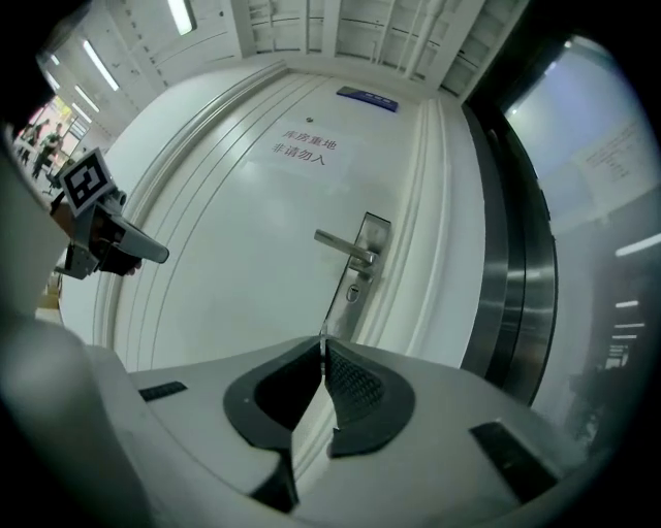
Operator: Need depth of the spot at pixel (227, 246) from the camera. Give it in centimetres.
Robot: 35.7 cm.
Operator: the spot at pixel (398, 333) further from lens than the spot at pixel (215, 168)
Robot: No.
Operator: What's the camera's distance to the lock near (353, 293)? Give it in centimetres.
Robot: 34.6 cm.
